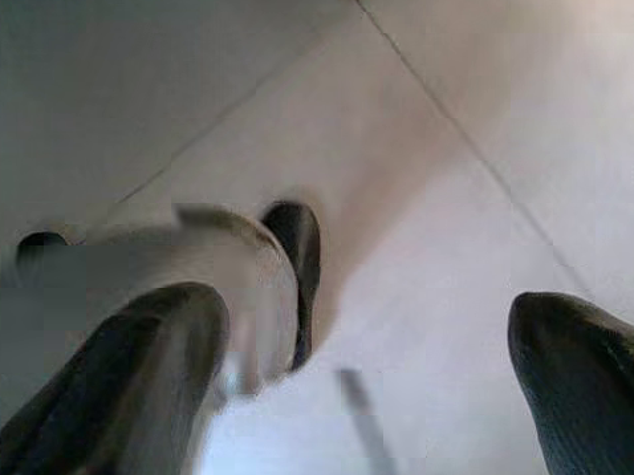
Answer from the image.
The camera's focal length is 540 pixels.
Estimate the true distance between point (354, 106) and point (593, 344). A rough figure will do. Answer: 56 cm.
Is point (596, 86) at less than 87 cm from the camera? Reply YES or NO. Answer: YES.
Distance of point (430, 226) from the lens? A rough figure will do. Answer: 61 cm.
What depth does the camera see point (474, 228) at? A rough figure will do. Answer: 61 cm.
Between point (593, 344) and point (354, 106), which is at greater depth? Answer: Point (354, 106).
